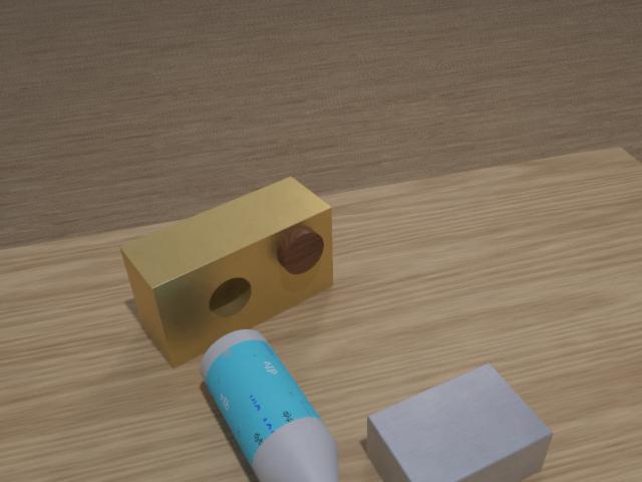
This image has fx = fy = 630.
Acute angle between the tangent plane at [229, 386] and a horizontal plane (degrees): 43
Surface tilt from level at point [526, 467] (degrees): 90
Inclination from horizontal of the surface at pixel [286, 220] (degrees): 0
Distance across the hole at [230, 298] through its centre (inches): 2
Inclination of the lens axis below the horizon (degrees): 38
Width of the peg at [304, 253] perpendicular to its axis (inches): 2
